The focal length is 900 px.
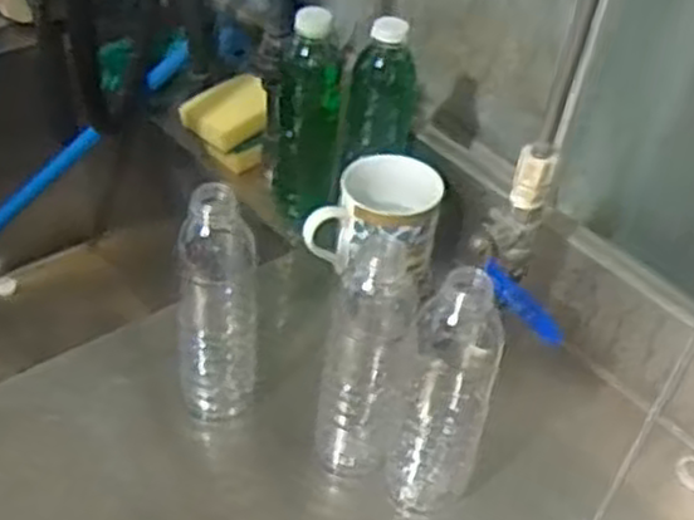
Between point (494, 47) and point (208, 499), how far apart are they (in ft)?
1.788

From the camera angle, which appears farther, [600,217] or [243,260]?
[600,217]

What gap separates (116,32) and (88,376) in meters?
0.510

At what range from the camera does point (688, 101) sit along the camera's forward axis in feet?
2.510

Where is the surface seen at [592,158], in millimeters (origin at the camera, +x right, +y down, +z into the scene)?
(218, -89, 854)

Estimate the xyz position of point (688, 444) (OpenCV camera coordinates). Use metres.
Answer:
(0.268, 0.147, 0.738)

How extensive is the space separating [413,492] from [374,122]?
345 mm

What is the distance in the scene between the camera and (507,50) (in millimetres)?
935

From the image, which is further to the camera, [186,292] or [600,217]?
[600,217]

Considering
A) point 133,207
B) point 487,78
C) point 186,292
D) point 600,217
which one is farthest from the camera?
point 133,207

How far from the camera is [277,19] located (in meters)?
0.860

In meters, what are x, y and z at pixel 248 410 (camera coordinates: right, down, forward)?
(-0.083, 0.127, 0.751)

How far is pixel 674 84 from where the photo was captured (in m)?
0.772

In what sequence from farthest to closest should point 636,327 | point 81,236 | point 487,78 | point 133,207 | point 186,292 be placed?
point 81,236 > point 133,207 > point 487,78 > point 636,327 > point 186,292

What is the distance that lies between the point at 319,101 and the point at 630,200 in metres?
0.290

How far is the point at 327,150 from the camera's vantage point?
871 mm

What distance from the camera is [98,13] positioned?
105.5cm

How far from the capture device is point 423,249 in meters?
0.828

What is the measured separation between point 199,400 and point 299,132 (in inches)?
11.01

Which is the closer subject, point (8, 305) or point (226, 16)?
point (226, 16)

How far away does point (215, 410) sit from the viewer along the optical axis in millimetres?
742

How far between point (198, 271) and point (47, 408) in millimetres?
186

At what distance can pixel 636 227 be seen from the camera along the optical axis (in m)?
0.842
